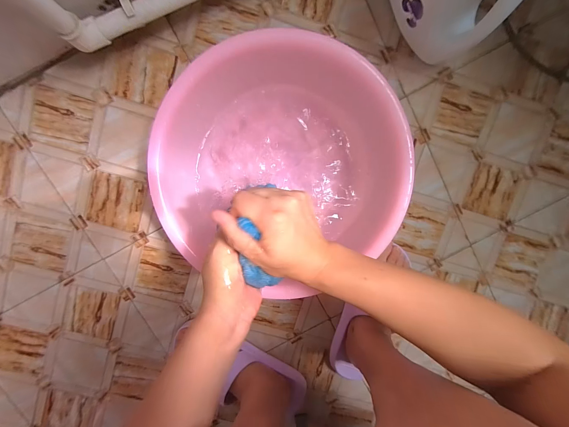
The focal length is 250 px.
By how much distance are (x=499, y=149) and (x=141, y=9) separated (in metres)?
0.608

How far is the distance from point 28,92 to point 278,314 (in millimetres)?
550

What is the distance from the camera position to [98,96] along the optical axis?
39.8cm

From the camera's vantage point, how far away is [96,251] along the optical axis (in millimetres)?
435

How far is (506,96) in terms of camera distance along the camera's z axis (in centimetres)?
43.3

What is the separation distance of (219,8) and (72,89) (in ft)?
0.861

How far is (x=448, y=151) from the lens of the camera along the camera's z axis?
0.439 metres

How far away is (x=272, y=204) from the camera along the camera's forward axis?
219mm

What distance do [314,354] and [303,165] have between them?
0.361 metres

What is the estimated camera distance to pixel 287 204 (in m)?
0.222

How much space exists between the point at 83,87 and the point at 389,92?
458 mm

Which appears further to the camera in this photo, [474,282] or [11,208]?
[474,282]

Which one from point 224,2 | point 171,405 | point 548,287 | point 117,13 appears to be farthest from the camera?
point 548,287

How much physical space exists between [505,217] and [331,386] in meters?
0.462

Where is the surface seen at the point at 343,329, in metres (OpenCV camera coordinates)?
(0.108, 0.213, 0.457)

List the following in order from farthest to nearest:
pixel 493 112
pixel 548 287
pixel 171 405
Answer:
1. pixel 548 287
2. pixel 493 112
3. pixel 171 405

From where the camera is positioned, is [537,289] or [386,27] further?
[537,289]

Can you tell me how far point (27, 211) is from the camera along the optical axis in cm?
41.9

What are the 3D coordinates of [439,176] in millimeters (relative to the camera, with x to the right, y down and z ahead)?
(279, -67, 448)

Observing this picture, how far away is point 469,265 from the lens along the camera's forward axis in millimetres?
473

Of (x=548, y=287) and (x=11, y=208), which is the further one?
(x=548, y=287)

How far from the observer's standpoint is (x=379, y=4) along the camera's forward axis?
0.403 m

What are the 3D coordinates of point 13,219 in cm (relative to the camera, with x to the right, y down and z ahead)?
(-45.4, 1.0, 41.7)
